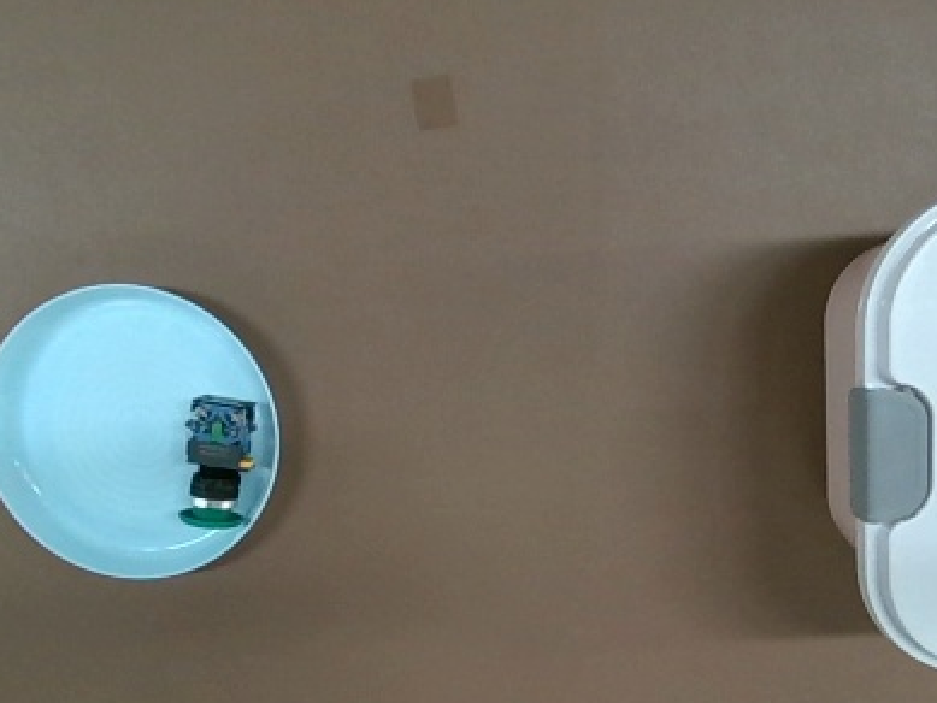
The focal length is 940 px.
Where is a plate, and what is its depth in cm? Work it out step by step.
Position in the image: (92, 381)
Edge pixels: (21, 323), (239, 541)
Span in pixels = sqrt((239 - 21)**2 + (541 - 323)**2) = 308 px
Physical span ~ 18.6 cm
Distance = focal length * physical span / span in pixels = 940 * 18.6 / 308 = 56.8 cm
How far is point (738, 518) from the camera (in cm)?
60.1
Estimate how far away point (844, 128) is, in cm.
55.3
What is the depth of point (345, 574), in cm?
60.8
